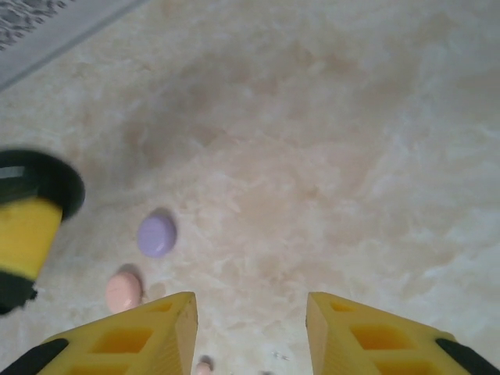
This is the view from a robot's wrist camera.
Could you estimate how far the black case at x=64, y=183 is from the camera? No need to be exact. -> About 15 cm from the camera.
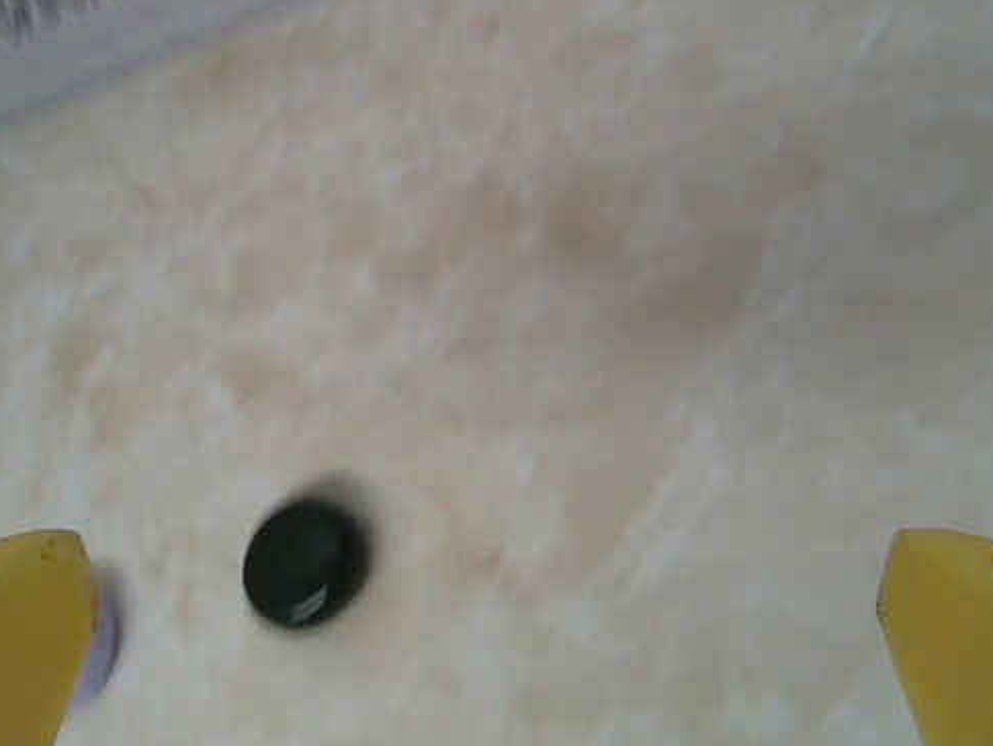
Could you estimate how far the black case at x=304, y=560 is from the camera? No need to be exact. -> About 29 cm from the camera.
